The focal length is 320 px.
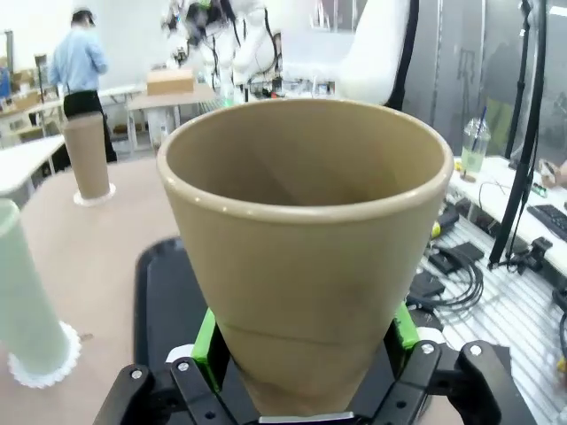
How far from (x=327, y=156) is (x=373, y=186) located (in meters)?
0.021

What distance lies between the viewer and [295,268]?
0.063m

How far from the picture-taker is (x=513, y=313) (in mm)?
501

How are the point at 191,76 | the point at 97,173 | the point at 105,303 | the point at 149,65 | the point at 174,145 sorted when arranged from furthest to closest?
the point at 149,65 > the point at 191,76 > the point at 97,173 > the point at 105,303 > the point at 174,145

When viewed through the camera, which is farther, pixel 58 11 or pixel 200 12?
pixel 58 11

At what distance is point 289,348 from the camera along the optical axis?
0.277ft

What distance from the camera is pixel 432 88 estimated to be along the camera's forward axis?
3.057 metres

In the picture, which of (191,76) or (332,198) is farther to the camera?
(191,76)

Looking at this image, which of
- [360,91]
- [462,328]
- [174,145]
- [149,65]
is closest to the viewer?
[174,145]

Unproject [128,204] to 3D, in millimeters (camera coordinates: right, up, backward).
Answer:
(-291, 23, -558)

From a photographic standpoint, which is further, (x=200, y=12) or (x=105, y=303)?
(x=200, y=12)

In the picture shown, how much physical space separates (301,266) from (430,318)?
53.1 cm

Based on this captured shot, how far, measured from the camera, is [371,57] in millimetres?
577

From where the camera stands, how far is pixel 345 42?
6.207 ft

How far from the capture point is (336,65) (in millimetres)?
1995

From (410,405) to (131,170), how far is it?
76.8 cm

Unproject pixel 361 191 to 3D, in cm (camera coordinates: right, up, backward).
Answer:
(3.0, 0.9, -12.0)

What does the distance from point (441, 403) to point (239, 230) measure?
0.287m

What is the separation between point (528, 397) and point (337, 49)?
6.989 feet

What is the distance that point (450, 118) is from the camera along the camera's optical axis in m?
2.899

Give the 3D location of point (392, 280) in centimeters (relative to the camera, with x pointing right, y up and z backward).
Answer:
(2.6, -1.5, -7.2)

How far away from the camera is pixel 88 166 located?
1.732 ft

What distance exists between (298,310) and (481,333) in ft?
1.857
